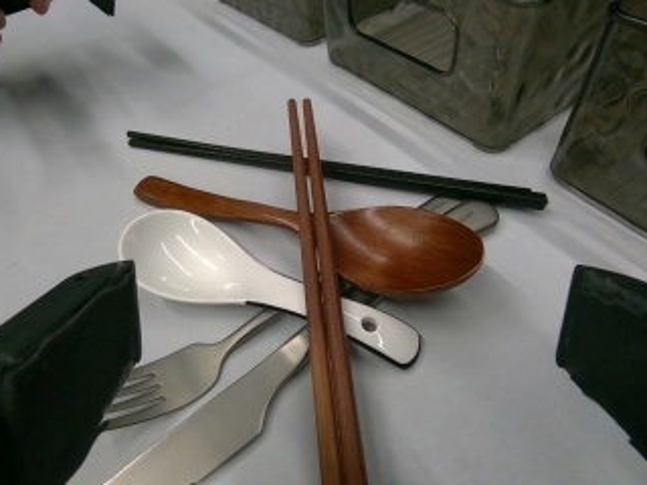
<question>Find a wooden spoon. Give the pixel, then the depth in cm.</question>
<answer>(391, 247), 17.7 centimeters</answer>
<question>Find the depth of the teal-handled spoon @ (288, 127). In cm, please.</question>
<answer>no teal-handled spoon in this image</answer>
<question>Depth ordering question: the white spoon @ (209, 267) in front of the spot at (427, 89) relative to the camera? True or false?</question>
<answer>true</answer>
